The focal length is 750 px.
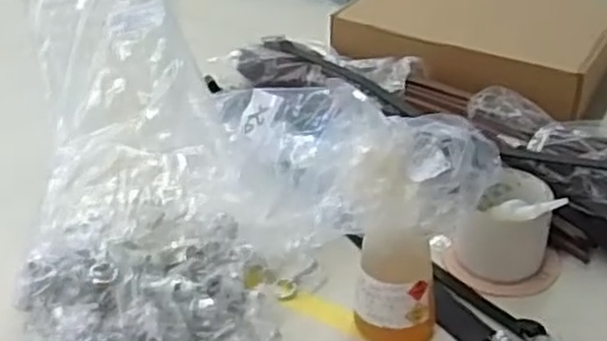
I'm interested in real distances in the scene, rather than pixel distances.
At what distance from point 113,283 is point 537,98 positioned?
1.654ft

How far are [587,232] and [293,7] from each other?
0.656 m

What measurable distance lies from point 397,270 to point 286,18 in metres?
0.695

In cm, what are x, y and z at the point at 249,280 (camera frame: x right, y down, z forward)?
(-4.7, 9.7, 67.9)

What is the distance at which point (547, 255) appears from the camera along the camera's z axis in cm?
68.8

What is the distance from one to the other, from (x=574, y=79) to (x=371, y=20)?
257 millimetres

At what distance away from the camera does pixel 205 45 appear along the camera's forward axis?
47.56 inches

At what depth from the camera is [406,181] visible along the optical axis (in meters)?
0.525

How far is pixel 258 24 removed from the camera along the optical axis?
47.36 inches

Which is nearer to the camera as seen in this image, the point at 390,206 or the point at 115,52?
the point at 390,206

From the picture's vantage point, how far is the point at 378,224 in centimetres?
53.4

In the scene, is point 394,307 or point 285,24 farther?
point 285,24

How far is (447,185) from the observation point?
21.39 inches

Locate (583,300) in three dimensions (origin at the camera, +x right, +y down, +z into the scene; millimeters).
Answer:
(243, 112, 648)

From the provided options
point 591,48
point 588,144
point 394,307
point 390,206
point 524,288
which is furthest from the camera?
point 591,48

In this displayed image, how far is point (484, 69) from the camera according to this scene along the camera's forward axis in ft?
2.831

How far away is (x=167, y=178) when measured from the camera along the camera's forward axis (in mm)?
683

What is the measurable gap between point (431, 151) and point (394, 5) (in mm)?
469

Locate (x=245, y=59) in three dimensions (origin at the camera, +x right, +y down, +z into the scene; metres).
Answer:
(-0.071, -0.138, 0.926)

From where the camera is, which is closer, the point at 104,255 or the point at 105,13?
the point at 104,255

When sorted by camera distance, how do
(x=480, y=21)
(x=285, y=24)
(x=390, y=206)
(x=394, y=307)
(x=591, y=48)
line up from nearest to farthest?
(x=390, y=206)
(x=394, y=307)
(x=591, y=48)
(x=480, y=21)
(x=285, y=24)

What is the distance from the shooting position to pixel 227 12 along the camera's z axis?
122.8 centimetres

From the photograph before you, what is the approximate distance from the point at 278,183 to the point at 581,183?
0.960 feet
